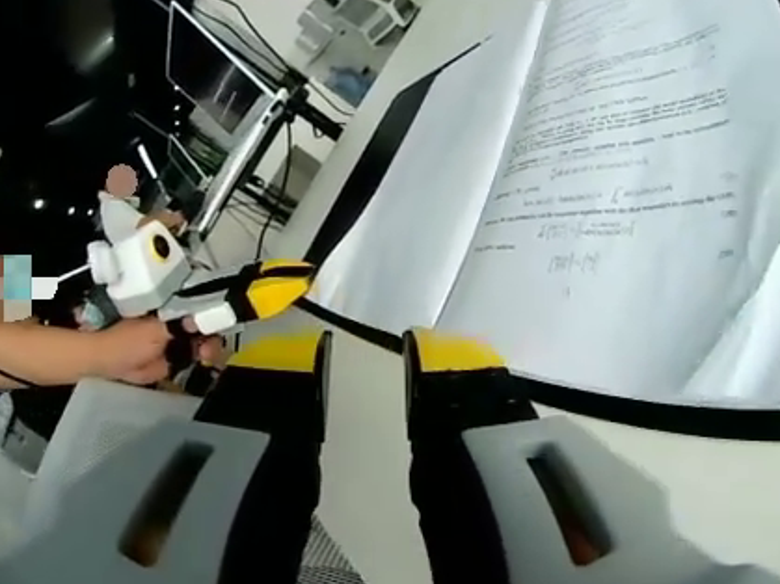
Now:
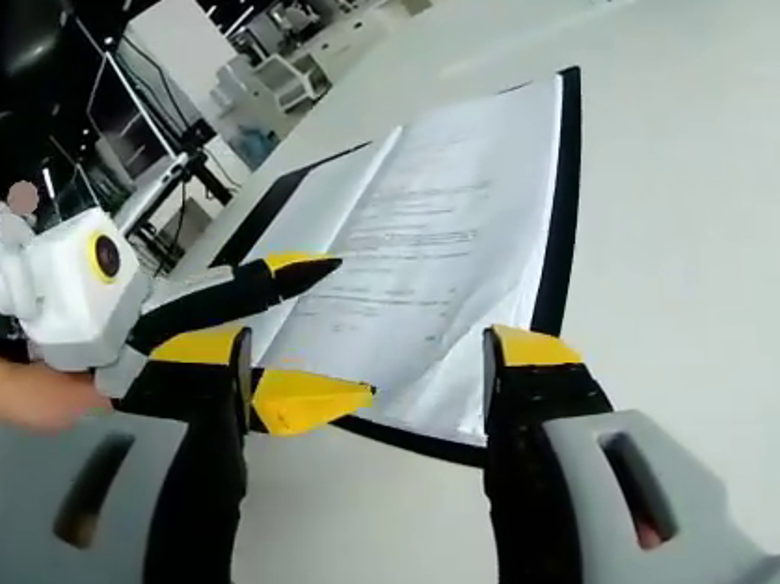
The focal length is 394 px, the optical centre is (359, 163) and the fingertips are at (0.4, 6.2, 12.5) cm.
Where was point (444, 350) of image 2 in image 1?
[756, 272]
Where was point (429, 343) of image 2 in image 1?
[726, 261]
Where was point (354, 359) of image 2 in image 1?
[610, 306]
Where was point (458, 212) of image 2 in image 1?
[685, 72]
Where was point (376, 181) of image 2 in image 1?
[541, 60]
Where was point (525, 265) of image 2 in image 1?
out of view
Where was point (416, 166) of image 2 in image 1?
[591, 32]
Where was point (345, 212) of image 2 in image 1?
[510, 107]
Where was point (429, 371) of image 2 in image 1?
[744, 309]
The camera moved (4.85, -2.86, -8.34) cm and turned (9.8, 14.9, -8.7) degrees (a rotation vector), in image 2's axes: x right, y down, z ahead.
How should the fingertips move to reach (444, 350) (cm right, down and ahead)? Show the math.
Same point in image 1: (756, 272)
Lens distortion: too large to triangulate
Depth ~ 16.7 cm
Right of the camera ~ 4.0 cm
Down from the camera ~ 8.8 cm
From the fingertips = (right, down, depth) - fingertips = (4.0, 8.8, 16.7) - (0.4, 6.2, 12.5) = (3.6, 2.6, 4.2) cm
Would closing now pinch that exact spot? no
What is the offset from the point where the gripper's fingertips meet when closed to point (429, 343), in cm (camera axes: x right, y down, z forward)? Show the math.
Same point in image 1: (726, 261)
Lens distortion: too large to triangulate
Depth ~ 17.7 cm
Right of the camera ~ 3.4 cm
Down from the camera ~ 8.8 cm
From the fingertips = (right, down, depth) - fingertips = (3.4, 8.8, 17.7) - (0.4, 6.2, 12.5) = (3.0, 2.6, 5.2) cm
Would closing now pinch that exact spot? no
